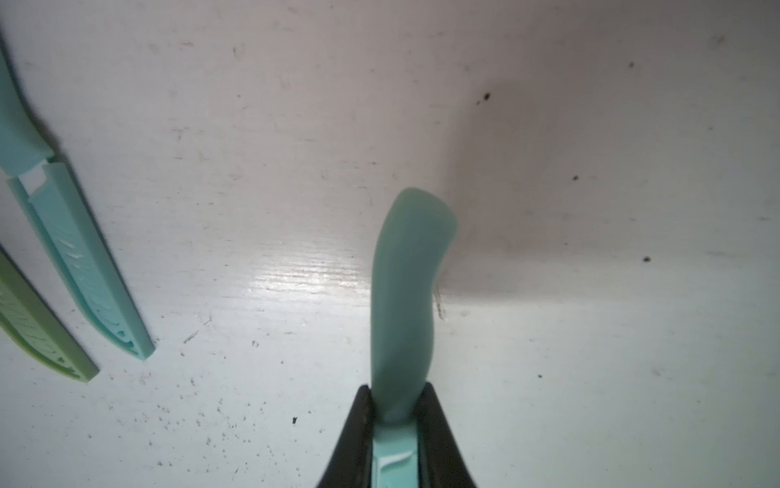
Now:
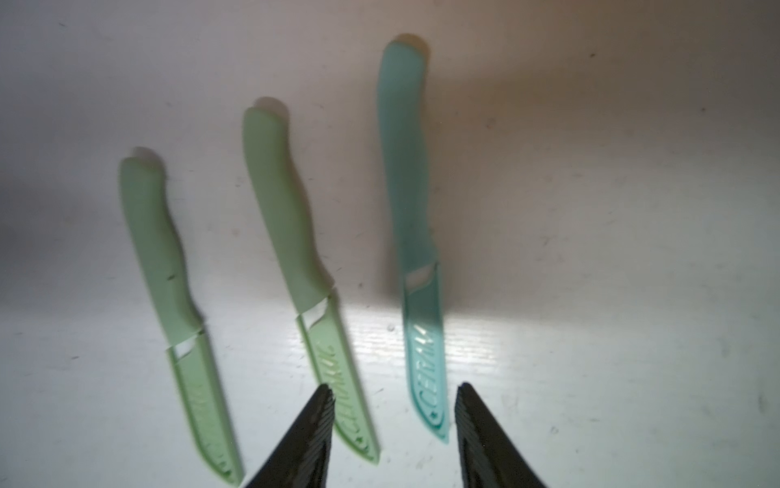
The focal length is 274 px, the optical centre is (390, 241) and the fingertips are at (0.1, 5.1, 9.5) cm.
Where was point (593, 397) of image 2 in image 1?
[282, 310]
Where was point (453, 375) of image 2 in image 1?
[136, 292]
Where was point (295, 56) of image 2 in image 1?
out of view
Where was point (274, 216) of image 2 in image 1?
out of view
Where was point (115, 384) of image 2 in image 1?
out of view
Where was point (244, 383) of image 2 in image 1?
out of view
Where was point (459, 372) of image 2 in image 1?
[141, 289]
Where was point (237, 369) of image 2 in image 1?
out of view
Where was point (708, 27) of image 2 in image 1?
out of view
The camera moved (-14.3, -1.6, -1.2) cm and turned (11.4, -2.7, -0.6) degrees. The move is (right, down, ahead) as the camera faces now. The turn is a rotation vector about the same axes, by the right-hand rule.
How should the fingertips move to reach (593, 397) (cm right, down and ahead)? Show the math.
Same point in image 1: (282, 310)
Lens distortion: small
With the camera's turn undone = (282, 310) rotated by (-11.4, 2.7, 0.6) degrees = (288, 369)
Disparity in x = 288 - 593 = -305 px
Pixels from centre = 288 - 390 = -102 px
Depth = (focal length * move right - pixels from centre * move ahead) / disparity = (274 * (-14.3) - (-102) * (-1.2)) / (-305) = (-3918.2 - 122.4) / (-305) = -4040.6 / (-305) = 13.2 cm
Right of the camera ~ 9.8 cm
Down from the camera ~ 7.0 cm
From the fingertips = (right, down, depth) - fingertips = (9.8, 7.0, 13.2) - (0.1, 5.1, 9.5) = (9.7, 1.9, 3.7) cm
Is that point where the fingertips would close? no
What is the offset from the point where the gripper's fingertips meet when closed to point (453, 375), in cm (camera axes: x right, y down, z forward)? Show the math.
Same point in image 1: (136, 292)
Lens distortion: small
With the camera's turn undone = (136, 292) rotated by (-11.4, 2.7, 0.6) degrees = (145, 345)
Disparity in x = 145 - 453 = -308 px
Pixels from centre = 145 - 390 = -245 px
Depth = (focal length * move right - pixels from centre * move ahead) / disparity = (274 * (-14.3) - (-245) * (-1.2)) / (-308) = (-3918.2 - 294) / (-308) = -4212.2 / (-308) = 13.7 cm
Right of the camera ~ 3.2 cm
Down from the camera ~ 6.3 cm
From the fingertips = (right, down, depth) - fingertips = (3.2, 6.3, 13.7) - (0.1, 5.1, 9.5) = (3.1, 1.2, 4.2) cm
Is that point where the fingertips would close? no
